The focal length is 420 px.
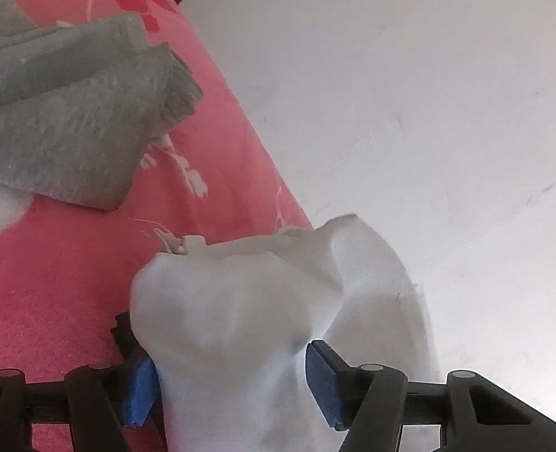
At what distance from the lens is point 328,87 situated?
111.6 centimetres

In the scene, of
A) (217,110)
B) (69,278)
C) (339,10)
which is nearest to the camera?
(69,278)

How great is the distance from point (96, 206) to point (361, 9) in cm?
107.4

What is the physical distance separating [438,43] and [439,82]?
0.352 ft

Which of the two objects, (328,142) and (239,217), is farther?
(328,142)

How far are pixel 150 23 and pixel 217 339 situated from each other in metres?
0.368

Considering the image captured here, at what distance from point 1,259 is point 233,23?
1.315 metres

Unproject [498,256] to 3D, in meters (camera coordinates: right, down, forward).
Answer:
(0.559, 0.071, 0.940)

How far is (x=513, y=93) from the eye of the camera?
857 millimetres

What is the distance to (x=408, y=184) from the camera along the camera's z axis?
1.037 m

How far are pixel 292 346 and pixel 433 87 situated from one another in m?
0.999

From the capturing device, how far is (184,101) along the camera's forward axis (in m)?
0.247

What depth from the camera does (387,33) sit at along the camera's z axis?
39.56 inches

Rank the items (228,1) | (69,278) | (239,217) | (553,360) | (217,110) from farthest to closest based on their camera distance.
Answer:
(228,1)
(553,360)
(217,110)
(239,217)
(69,278)

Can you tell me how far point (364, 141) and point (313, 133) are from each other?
15.6 cm

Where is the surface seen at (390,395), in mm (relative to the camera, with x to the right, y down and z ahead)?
(27, 40, 90)

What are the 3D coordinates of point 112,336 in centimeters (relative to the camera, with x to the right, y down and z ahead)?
(-7.5, 5.1, 17.5)

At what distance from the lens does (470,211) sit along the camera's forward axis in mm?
964

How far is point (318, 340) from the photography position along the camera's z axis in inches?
5.69

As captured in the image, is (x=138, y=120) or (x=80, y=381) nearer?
(x=80, y=381)

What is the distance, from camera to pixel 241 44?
1258 millimetres

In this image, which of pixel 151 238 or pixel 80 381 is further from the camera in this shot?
pixel 151 238

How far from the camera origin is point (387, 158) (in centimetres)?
105.6
